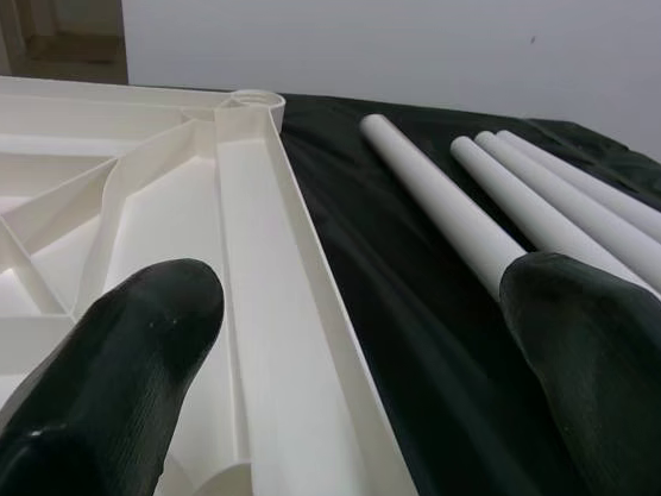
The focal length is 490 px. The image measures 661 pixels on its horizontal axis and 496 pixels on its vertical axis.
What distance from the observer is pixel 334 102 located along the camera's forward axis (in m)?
0.60

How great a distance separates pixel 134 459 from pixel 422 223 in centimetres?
31.3

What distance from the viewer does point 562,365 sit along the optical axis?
0.268ft

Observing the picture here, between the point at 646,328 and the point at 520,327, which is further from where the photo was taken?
the point at 520,327

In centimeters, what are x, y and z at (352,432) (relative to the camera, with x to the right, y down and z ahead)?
(0.7, 6.3, 16.5)

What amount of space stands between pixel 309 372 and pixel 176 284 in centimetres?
10.8

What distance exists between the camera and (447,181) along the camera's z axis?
35.7 cm

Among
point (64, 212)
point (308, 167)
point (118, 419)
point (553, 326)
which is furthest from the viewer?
point (308, 167)

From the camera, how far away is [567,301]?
0.08 meters

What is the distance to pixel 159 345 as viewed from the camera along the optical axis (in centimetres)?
7.2

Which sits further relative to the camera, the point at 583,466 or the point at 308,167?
the point at 308,167

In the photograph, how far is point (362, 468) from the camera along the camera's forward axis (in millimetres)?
155

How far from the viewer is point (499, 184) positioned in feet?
1.29

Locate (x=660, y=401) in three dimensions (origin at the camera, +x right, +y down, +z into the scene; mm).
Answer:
(41, 19, 61)

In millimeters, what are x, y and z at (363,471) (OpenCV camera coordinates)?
(10, 71, 154)

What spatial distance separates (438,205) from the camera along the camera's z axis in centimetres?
33.2

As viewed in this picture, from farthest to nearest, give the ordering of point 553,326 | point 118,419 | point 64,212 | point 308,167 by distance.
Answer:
point 308,167
point 64,212
point 553,326
point 118,419

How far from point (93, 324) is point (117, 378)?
12mm

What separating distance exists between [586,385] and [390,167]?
1.149 feet

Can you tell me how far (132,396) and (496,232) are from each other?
0.851 ft

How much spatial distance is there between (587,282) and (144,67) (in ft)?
1.85

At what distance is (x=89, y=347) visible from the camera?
64mm

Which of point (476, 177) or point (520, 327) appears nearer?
point (520, 327)
